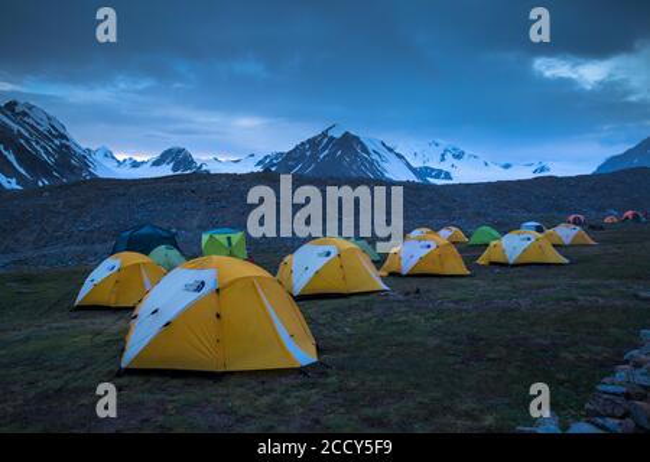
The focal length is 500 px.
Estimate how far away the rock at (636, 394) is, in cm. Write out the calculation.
Endpoints: (626, 393), (649, 393)
True size ≈ 34.1 cm
Apparent size = 649 − 626 = 23 px
Depth = focal length × true size / apparent size = 500 × 34.1 / 23 = 741.3 cm
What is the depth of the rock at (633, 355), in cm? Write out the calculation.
Endpoints: (623, 358), (645, 352)
True size ≈ 43.1 cm
Apparent size = √((645 − 623)² + (358 − 352)²) = 23 px
Depth = focal length × true size / apparent size = 500 × 43.1 / 23 = 937.0 cm
